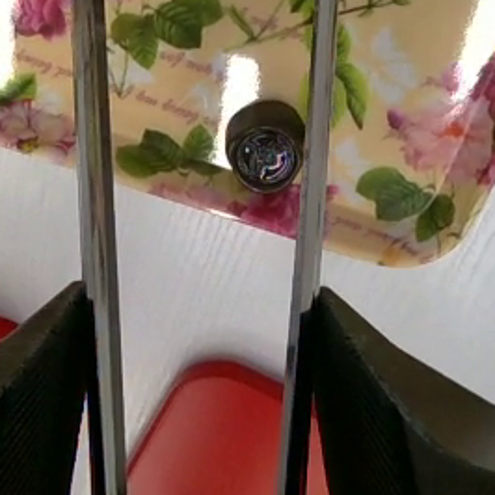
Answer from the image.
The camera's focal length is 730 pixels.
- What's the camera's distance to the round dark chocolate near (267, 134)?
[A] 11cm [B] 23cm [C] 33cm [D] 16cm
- B
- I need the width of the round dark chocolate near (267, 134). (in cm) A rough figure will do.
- 2cm
